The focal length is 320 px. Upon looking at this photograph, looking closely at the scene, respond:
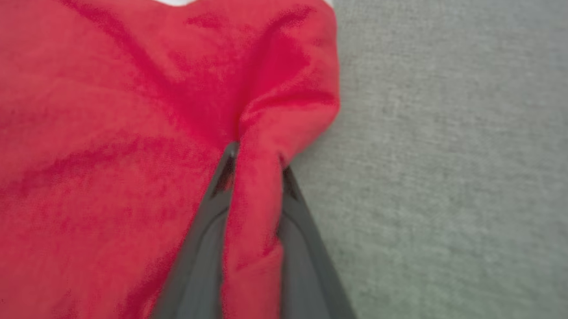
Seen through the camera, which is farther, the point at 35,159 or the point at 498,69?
the point at 498,69

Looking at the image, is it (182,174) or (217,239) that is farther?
(182,174)

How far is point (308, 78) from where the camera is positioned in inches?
3.76

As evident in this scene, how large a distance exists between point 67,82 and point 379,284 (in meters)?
0.120

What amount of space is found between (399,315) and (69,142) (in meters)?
0.106

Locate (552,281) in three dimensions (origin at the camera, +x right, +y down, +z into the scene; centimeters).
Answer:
(6.7, 3.1, 8.5)

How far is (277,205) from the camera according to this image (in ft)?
0.256

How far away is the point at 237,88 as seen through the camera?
0.334 ft

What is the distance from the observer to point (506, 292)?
0.084m

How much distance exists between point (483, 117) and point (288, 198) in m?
0.075

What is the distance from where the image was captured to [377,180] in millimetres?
98

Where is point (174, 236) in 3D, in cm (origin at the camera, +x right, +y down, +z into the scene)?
(-3.0, 2.1, 8.5)

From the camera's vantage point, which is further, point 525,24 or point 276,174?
point 525,24

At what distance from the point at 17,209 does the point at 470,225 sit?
5.13 inches

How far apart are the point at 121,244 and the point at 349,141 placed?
0.074 meters

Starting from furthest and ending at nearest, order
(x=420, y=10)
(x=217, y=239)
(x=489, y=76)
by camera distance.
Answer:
(x=420, y=10), (x=489, y=76), (x=217, y=239)

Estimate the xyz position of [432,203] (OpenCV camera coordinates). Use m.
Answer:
(0.042, 0.012, 0.094)

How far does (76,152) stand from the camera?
94 mm

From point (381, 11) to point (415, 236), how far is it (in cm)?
10.1

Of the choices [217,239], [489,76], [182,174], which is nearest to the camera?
[217,239]

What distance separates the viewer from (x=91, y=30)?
0.118m

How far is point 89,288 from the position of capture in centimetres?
7.9

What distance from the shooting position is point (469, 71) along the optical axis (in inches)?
4.73
